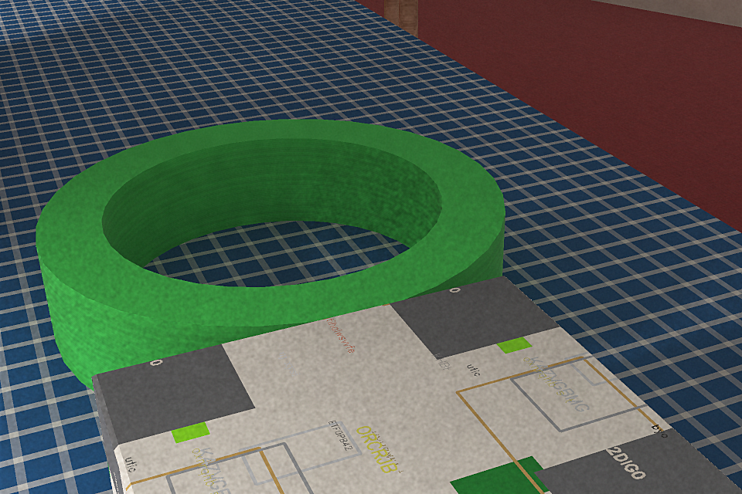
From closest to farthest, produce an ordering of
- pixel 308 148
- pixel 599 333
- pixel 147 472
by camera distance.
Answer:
pixel 147 472, pixel 599 333, pixel 308 148

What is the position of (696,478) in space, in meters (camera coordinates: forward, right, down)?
(0.137, 0.045, 0.032)

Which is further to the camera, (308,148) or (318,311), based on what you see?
(308,148)

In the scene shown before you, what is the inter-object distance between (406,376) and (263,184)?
11.7 centimetres

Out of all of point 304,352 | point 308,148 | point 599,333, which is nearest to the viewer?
point 304,352

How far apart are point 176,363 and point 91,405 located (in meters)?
0.045

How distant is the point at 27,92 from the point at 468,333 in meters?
0.254

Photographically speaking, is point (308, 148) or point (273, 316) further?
point (308, 148)

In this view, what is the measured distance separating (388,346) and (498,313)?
2.2 centimetres

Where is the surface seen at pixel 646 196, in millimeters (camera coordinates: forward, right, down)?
(279, 77, -14)

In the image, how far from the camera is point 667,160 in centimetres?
179.6

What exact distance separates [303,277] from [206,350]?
0.077 metres

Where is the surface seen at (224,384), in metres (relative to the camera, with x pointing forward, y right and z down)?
(0.158, -0.023, 0.022)

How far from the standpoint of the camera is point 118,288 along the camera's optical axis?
19.2cm

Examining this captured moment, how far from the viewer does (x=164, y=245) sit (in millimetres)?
254

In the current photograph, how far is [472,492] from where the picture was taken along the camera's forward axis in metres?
0.135

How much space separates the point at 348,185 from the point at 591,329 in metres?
0.076

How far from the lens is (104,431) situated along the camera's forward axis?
0.520ft

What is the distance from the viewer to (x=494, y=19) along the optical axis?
2635 mm

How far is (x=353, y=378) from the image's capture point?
0.159 metres

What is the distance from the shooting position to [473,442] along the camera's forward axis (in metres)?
0.144

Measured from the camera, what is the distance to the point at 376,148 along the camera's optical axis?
251 mm
